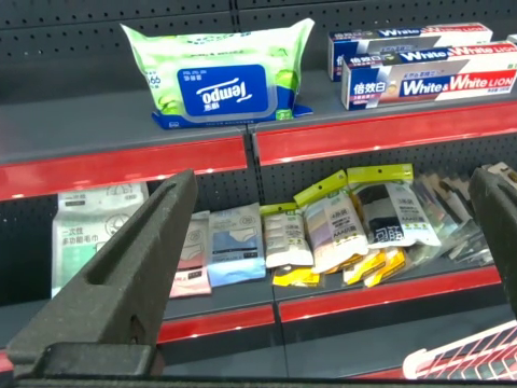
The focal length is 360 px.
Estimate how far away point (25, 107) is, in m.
0.496
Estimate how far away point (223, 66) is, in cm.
38.8
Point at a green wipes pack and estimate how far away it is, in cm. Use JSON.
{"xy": [222, 77], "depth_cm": 39.4}
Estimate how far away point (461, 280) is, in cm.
73.7
